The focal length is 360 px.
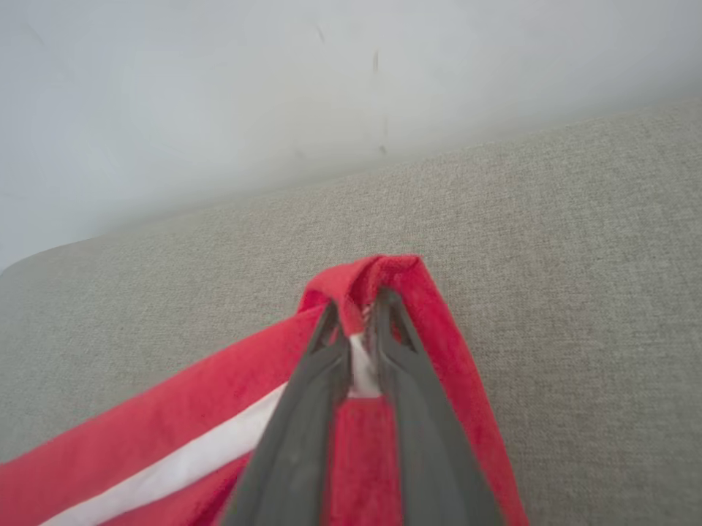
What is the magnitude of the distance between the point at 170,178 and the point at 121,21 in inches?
6.90

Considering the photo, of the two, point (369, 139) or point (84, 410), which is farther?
point (369, 139)

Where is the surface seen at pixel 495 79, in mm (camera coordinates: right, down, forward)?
(119, -151, 299)

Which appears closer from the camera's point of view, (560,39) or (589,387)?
(589,387)

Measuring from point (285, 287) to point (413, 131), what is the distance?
23.9 centimetres

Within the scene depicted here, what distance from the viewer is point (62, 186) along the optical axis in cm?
49.8

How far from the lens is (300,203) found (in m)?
0.23

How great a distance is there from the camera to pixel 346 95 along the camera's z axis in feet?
1.09

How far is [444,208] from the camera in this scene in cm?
16.4

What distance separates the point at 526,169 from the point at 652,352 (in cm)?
9.1

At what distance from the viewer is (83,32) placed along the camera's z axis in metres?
0.32

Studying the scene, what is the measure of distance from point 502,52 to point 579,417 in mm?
285

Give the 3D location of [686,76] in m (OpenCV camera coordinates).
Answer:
(0.262, -0.148, 0.265)

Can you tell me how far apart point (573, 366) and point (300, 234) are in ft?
0.47

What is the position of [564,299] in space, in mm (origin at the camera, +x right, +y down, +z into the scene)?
(72, 12, 115)

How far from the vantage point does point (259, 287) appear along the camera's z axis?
18.9 centimetres

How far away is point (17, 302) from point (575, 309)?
1.623 ft

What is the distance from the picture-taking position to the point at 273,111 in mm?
360

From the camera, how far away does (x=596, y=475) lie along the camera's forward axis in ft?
0.28

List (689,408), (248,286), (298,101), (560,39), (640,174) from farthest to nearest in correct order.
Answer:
1. (298,101)
2. (560,39)
3. (248,286)
4. (640,174)
5. (689,408)

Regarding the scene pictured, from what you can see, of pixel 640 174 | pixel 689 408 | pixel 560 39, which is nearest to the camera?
pixel 689 408

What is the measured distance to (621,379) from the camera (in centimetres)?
9.4

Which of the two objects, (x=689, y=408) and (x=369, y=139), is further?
(x=369, y=139)
